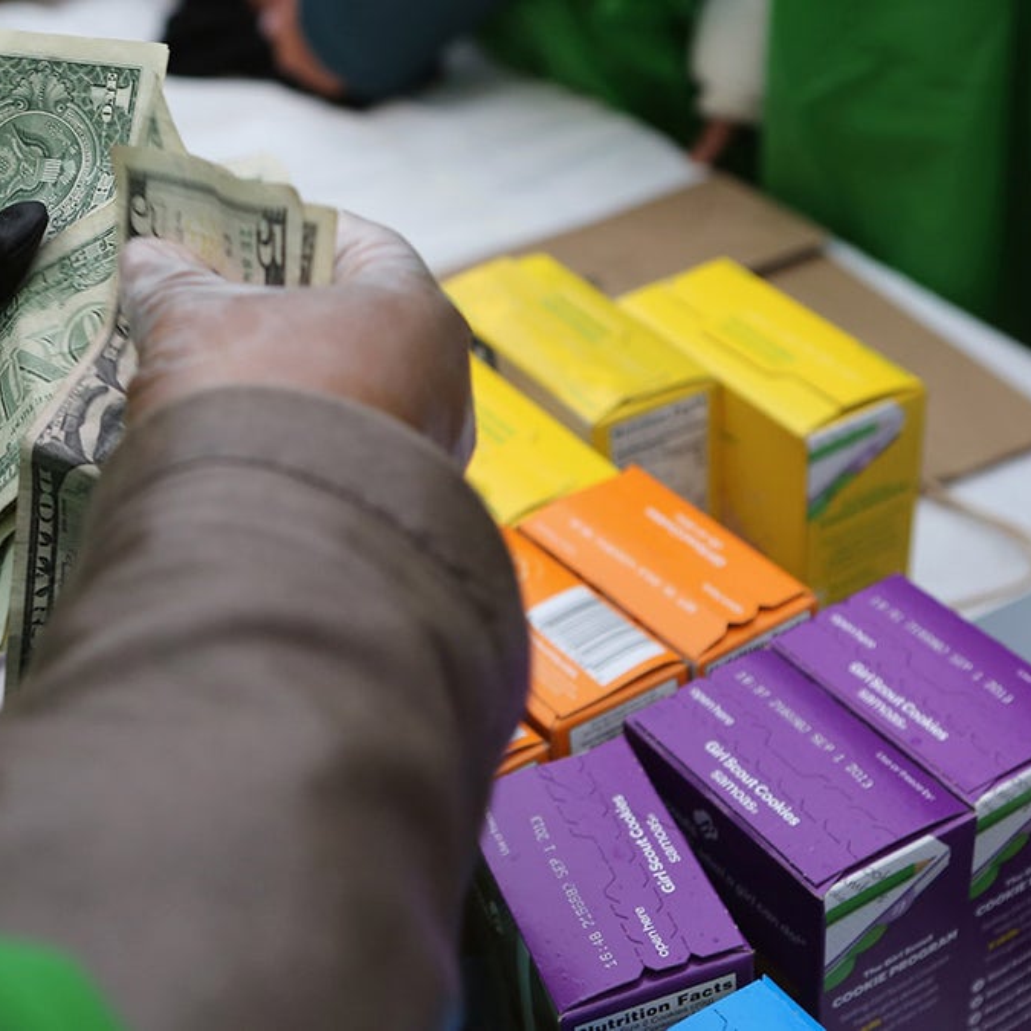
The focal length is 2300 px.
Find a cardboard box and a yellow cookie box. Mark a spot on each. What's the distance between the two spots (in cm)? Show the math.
Cardboard box: at (820, 289), depth ≈ 111.7 cm
Yellow cookie box: at (801, 428), depth ≈ 85.4 cm
Gap across the image ≈ 10.4 cm
Depth gap = 111.7 - 85.4 = 26.3 cm
Distance = √(gap across the image² + depth gap²) = √(10.4² + 26.3²) = 28.3 cm
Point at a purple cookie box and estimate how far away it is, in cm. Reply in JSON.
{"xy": [984, 767], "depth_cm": 68.5}
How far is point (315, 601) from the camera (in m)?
0.484
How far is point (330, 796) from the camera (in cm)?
46.6
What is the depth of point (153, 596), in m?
0.488
